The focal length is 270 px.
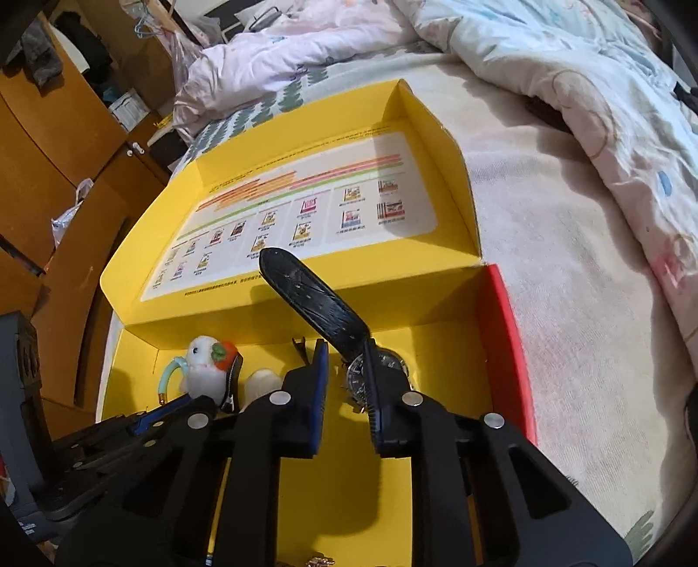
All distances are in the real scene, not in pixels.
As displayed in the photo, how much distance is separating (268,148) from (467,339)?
0.326 m

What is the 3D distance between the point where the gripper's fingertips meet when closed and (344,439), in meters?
0.058

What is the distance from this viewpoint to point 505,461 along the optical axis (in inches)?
1.93

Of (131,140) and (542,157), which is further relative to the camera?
(131,140)

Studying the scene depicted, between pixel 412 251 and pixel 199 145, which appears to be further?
pixel 199 145

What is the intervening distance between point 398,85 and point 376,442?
0.336 meters

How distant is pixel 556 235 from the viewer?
0.507 ft

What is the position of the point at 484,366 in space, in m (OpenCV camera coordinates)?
(0.082, 0.049, 0.137)

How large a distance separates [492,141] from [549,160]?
0.060 metres

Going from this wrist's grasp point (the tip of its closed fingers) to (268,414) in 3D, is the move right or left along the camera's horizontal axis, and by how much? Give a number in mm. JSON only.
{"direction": "left", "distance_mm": 23}

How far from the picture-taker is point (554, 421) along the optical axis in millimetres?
104

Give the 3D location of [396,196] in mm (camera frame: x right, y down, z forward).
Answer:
(35, -56, 172)

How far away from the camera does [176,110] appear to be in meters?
0.576

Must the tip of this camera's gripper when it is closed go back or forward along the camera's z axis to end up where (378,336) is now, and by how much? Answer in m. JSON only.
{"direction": "forward", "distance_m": 0.042}

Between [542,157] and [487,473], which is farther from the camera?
[542,157]

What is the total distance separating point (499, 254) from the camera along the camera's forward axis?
0.545 feet

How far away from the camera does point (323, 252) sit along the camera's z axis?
162 mm

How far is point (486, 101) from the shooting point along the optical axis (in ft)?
0.855

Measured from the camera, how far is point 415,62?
0.365m

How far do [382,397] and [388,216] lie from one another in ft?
0.373

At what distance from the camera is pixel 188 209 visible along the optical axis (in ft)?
1.083

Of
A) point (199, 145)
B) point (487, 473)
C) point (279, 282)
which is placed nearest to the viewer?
point (487, 473)

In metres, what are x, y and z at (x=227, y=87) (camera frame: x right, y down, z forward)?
(-0.273, -0.454, 0.473)

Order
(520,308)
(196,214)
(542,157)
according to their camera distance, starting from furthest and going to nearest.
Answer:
(196,214) > (542,157) > (520,308)

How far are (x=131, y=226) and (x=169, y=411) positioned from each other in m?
1.121

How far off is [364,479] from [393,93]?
1.217 ft

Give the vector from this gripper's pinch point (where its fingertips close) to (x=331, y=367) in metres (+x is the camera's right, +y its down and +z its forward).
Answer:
(-0.009, 0.019, 0.040)
